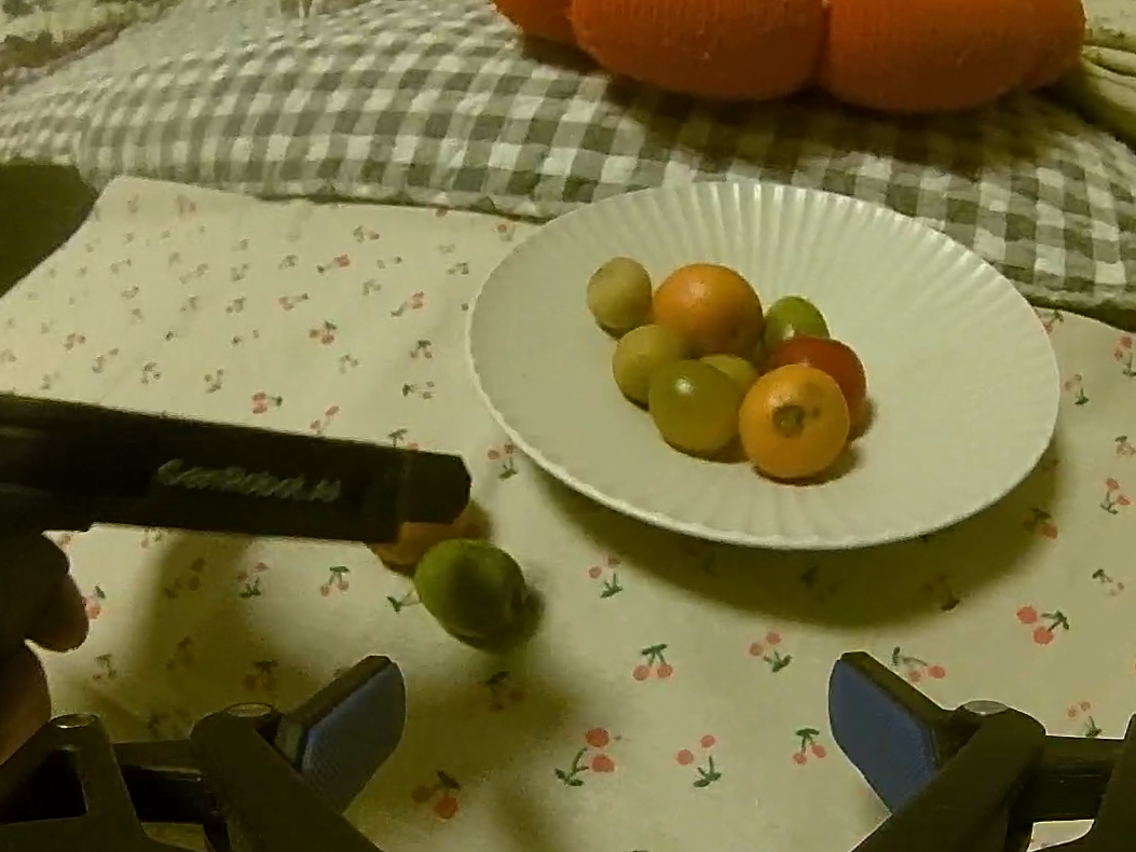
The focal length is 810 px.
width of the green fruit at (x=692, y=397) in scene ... 1.1 in
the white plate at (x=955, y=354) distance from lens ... 11.2 in
